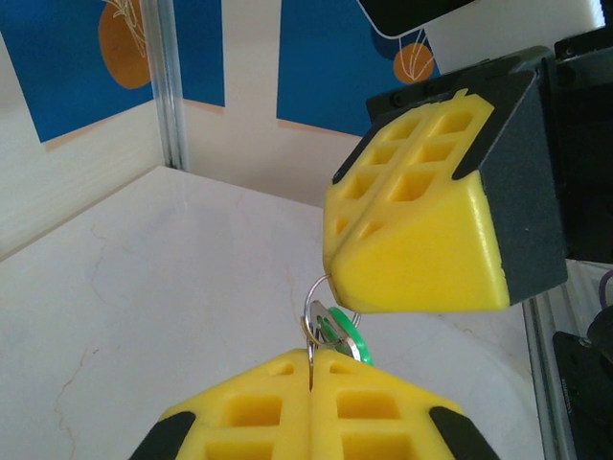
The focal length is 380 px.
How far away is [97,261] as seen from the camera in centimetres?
54.0

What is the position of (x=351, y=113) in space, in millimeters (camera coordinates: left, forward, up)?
(-78, 658, 202)

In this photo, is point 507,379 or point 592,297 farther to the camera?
point 592,297

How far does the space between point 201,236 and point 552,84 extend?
1.829 feet

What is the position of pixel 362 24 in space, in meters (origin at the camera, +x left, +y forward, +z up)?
(-0.086, 0.580, 0.317)

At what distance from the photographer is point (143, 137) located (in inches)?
29.27

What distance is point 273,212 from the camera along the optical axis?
68.0 centimetres

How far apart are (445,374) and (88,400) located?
0.385 meters

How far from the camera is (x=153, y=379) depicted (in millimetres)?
399

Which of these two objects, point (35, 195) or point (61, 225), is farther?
point (61, 225)

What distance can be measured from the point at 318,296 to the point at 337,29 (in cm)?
41.9

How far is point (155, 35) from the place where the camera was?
68.3 centimetres

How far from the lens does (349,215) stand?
0.329 ft

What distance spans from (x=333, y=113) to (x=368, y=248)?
2.039ft

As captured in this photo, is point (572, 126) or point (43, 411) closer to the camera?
point (572, 126)

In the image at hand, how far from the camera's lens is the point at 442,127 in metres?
0.103

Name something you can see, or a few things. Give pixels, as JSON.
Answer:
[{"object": "keys", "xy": [337, 331]}]

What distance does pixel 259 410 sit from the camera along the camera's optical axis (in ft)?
0.238
